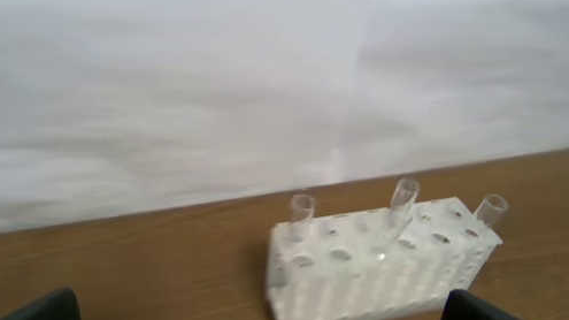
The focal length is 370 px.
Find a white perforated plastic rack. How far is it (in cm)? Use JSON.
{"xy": [343, 286], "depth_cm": 27.8}
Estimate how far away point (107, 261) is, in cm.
38.5
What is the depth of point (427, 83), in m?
0.432
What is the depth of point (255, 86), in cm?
37.8
